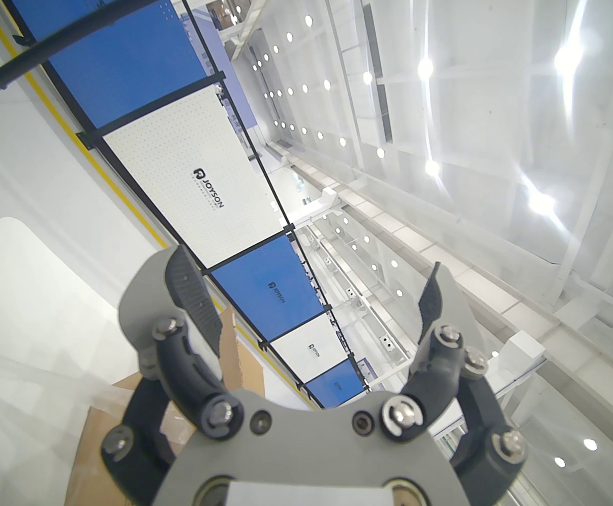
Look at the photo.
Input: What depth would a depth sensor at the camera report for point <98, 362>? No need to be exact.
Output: Depth: 0.4 m.
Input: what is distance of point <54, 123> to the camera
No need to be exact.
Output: Estimated at 1.5 m.
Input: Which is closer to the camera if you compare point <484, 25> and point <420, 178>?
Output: Point <484, 25>, by the look of it.
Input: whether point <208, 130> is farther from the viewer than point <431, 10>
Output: No
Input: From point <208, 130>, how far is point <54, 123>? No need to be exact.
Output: Straight line: 1.0 m.
